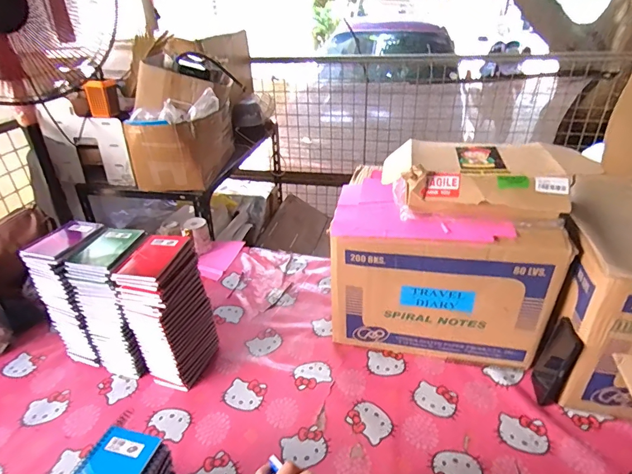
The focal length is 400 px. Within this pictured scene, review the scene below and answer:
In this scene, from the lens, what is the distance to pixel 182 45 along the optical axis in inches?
53.31

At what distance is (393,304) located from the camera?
2.654ft

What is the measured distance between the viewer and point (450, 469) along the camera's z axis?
0.649m

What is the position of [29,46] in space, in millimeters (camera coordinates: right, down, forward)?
(-577, -383, 820)

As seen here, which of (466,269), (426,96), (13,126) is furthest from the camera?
(426,96)

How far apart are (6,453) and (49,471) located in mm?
110

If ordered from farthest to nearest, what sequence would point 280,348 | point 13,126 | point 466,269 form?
point 13,126 → point 280,348 → point 466,269

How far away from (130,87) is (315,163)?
0.962 metres

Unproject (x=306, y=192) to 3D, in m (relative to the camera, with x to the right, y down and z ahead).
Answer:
(-0.052, -0.232, 2.138)

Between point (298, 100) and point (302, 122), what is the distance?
10.7cm

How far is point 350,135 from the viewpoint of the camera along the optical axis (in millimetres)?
1966

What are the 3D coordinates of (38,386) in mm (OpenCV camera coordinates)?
(-566, 307, 806)

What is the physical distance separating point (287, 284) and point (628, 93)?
59.54 inches

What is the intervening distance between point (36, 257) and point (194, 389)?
1.271 ft

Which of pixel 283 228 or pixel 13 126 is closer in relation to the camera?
pixel 13 126

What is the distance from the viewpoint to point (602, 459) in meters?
0.649

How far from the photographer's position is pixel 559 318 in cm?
74.5

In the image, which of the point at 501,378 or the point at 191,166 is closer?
the point at 501,378

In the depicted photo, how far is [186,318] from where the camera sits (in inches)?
30.30

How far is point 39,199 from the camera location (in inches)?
48.54

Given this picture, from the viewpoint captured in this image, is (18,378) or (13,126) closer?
(18,378)

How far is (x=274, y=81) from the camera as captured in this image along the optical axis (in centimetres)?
190.7

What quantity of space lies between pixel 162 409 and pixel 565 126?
72.54 inches
